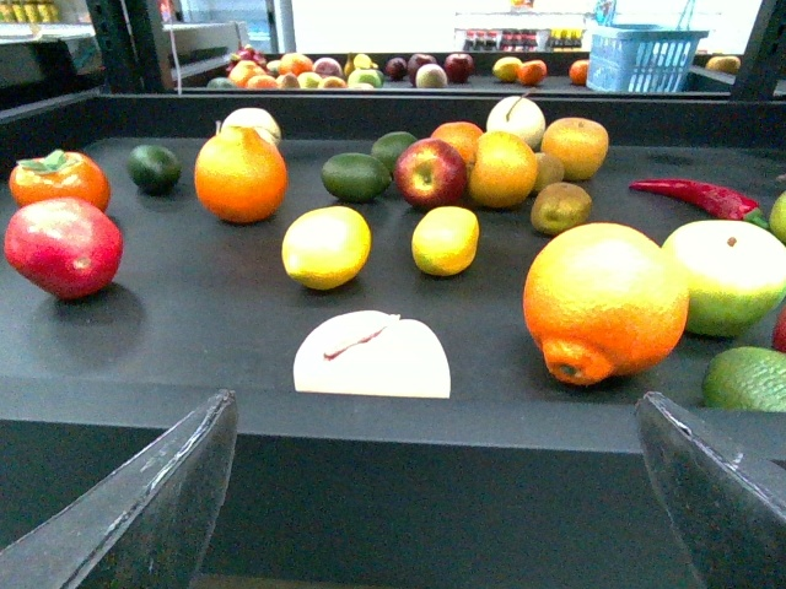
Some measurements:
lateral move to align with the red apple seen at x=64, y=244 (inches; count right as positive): -10.1
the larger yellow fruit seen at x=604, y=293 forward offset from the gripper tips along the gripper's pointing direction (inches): 5.9
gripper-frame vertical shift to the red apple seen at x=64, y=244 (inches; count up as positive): -3.0
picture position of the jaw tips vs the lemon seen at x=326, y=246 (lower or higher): lower
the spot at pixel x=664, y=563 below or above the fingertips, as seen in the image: below
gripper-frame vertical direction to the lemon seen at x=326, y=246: down
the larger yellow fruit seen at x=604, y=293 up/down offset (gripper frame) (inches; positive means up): -2.2
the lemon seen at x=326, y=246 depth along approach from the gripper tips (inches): 11.1
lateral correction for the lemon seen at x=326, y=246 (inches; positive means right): -2.4
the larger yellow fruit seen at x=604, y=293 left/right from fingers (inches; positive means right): 4.1
